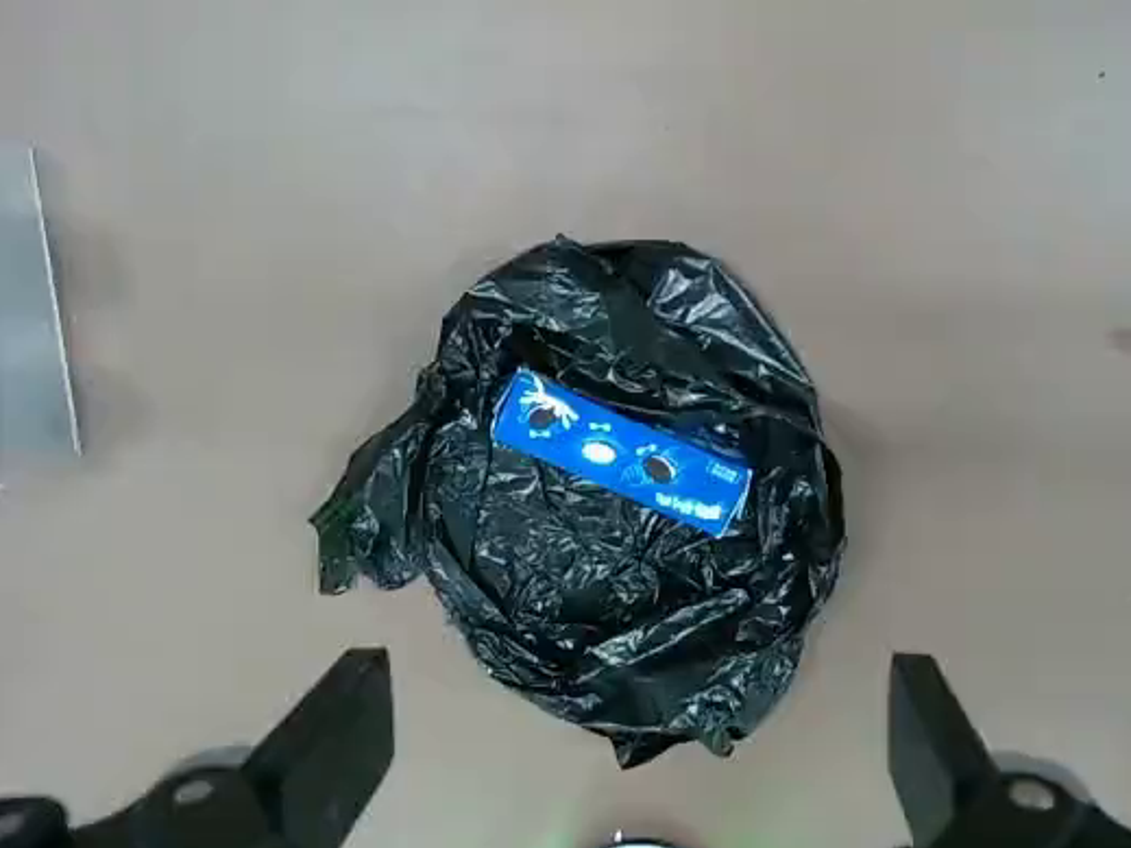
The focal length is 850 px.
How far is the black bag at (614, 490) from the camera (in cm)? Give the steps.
True size ≈ 35.5 cm
Edge pixels: (504, 681), (736, 281)
Size in pixels = sqrt((736 - 504)^2 + (681 - 281)^2) = 462 px
Depth = focal length * true size / size in pixels = 850 * 35.5 / 462 = 65.3 cm
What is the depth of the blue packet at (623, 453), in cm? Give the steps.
True size ≈ 17.9 cm
Edge pixels: (502, 400), (742, 505)
Size in pixels = sqrt((742 - 502)^2 + (505 - 400)^2) = 262 px
Depth = focal length * true size / size in pixels = 850 * 17.9 / 262 = 58.1 cm
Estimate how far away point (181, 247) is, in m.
0.61
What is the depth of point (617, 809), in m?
0.72
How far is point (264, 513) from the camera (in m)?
0.66
